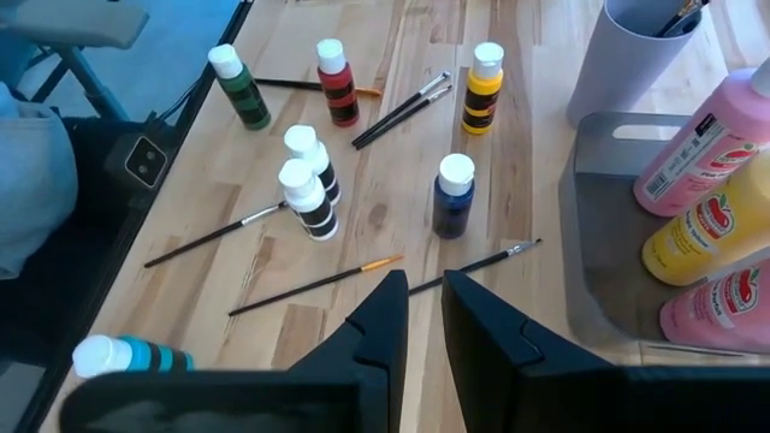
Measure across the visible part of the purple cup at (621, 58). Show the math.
Physical size ≈ 6.9 cm
Edges: (590, 37), (655, 81)
Size in the image = sqrt((655 - 590)^2 + (81 - 37)^2) = 78 px
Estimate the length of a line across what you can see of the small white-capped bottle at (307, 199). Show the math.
Physical size ≈ 3.0 cm
Edges: (293, 209), (323, 189)
Size in the image = sqrt((323 - 293)^2 + (209 - 189)^2) = 36 px
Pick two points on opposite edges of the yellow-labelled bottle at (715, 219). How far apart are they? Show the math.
Physical size ≈ 4.7 cm
Edges: (700, 199), (743, 256)
Size in the image = sqrt((743 - 700)^2 + (256 - 199)^2) = 71 px
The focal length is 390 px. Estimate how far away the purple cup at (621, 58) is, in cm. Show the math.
Distance = focal length * physical size / size in the image = 390 * 6.9 / 78 = 34.5 cm
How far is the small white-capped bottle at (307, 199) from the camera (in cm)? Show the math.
Distance = focal length * physical size / size in the image = 390 * 3.0 / 36 = 32.5 cm
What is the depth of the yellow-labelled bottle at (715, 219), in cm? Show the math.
Distance = focal length * physical size / size in the image = 390 * 4.7 / 71 = 25.8 cm
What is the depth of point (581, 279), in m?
0.30
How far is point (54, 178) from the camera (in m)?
0.64
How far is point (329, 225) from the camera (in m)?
0.37
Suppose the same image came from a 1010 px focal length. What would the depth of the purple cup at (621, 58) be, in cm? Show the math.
Distance = focal length * physical size / size in the image = 1010 * 6.9 / 78 = 89.3 cm
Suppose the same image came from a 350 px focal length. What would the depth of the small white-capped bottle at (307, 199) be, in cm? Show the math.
Distance = focal length * physical size / size in the image = 350 * 3.0 / 36 = 29.2 cm
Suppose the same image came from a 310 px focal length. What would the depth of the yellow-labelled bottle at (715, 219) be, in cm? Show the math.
Distance = focal length * physical size / size in the image = 310 * 4.7 / 71 = 20.5 cm
